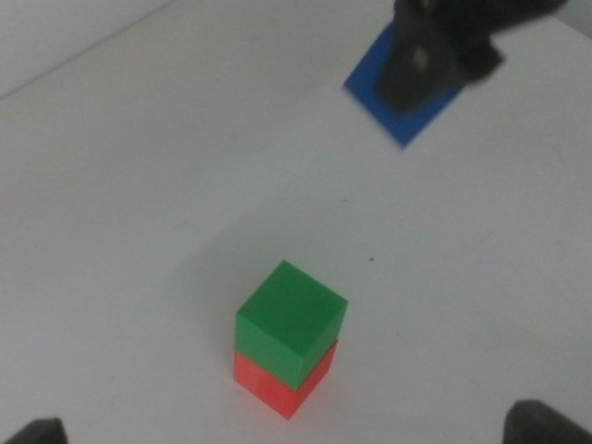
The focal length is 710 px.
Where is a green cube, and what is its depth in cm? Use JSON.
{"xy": [288, 320], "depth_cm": 42.6}
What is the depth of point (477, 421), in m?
0.514
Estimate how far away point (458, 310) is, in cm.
56.2
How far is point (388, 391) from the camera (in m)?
0.524
